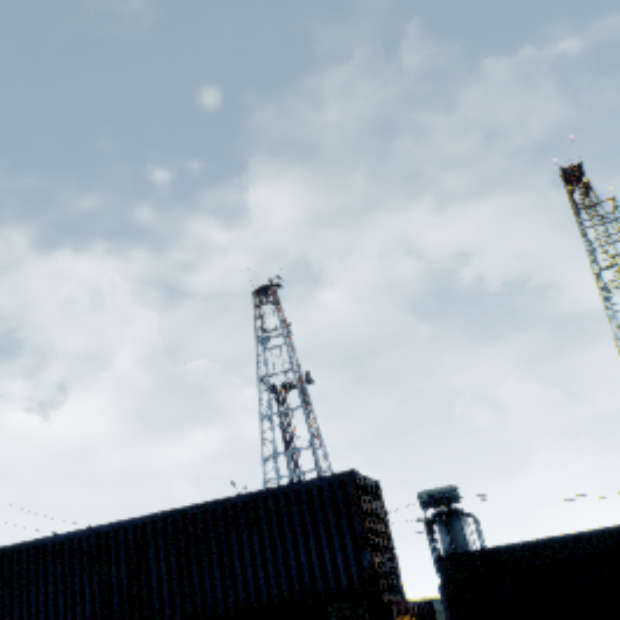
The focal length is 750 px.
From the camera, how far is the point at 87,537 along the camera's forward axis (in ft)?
68.2

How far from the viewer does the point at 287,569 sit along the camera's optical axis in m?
18.9

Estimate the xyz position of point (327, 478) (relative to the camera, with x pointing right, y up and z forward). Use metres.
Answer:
(0.25, -4.39, 19.30)

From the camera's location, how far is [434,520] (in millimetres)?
36407

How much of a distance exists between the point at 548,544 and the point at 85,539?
17.9 m

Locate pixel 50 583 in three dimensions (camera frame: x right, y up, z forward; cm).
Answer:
(-741, -787, 2069)

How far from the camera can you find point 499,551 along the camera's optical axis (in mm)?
5727

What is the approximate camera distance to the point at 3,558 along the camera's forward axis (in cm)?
2140

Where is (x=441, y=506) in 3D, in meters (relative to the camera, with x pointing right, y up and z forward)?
(5.61, -9.25, 35.97)

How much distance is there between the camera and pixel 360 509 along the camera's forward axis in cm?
1881

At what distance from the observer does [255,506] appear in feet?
64.5

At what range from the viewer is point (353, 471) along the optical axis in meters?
19.1

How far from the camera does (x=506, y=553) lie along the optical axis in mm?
5710

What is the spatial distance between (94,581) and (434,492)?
59.9 feet
